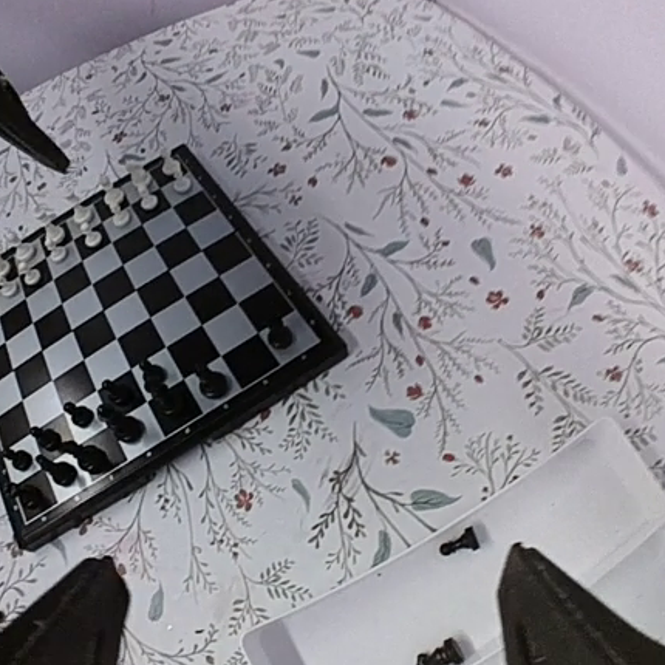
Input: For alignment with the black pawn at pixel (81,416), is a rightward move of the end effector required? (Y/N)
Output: N
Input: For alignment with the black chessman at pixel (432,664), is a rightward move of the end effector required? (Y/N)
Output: Y
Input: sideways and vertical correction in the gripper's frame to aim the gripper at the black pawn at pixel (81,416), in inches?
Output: 6 inches to the left; 5 inches down
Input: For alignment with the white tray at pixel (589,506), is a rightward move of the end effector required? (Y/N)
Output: Y
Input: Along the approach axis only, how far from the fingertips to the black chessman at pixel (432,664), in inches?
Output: approximately 3 inches
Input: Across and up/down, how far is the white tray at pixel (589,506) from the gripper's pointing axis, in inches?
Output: 7 inches to the right; 6 inches down
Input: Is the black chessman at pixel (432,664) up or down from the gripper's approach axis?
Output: down
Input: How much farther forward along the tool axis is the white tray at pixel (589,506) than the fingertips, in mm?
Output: approximately 152 millimeters
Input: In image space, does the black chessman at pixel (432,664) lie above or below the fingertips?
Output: below
